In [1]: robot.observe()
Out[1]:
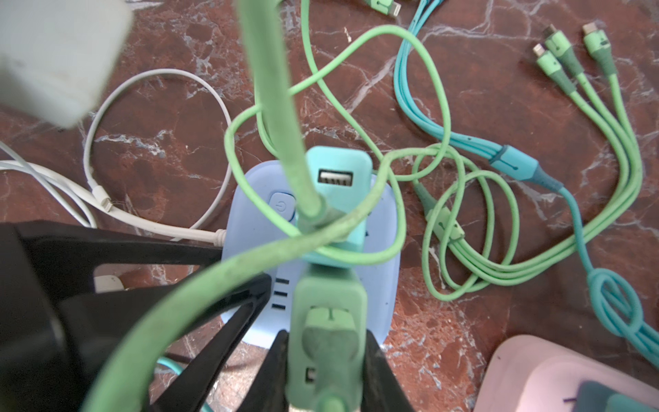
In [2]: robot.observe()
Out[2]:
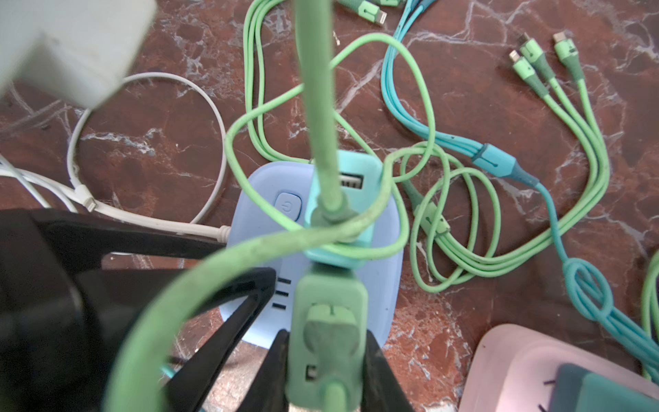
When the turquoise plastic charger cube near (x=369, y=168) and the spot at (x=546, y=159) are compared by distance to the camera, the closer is the turquoise plastic charger cube near (x=369, y=168).
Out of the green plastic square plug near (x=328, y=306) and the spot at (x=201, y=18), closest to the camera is the green plastic square plug near (x=328, y=306).
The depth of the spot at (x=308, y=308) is 79 mm.
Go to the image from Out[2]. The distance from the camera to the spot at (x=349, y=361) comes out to 72 mm.
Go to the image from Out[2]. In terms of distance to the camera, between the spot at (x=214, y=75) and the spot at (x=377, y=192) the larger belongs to the spot at (x=214, y=75).
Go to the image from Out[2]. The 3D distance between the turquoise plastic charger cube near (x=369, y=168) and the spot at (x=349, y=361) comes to 61 mm.
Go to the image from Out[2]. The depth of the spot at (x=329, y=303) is 78 mm.
